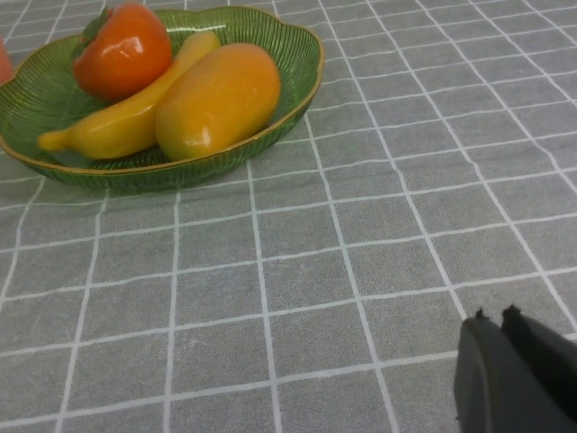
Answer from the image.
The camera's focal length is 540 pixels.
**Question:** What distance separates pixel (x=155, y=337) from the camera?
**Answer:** Roughly 27.2 cm.

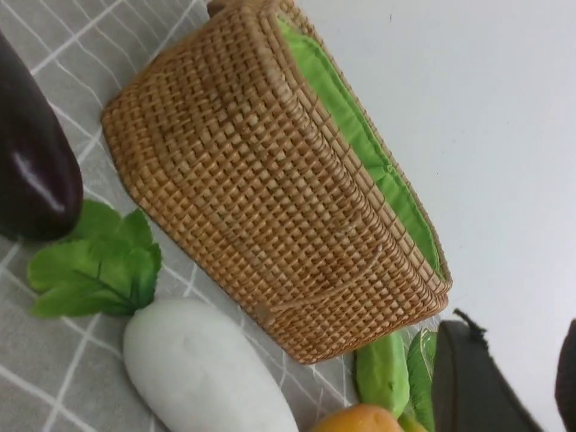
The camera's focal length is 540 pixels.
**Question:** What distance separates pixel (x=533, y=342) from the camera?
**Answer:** Roughly 98.8 cm.

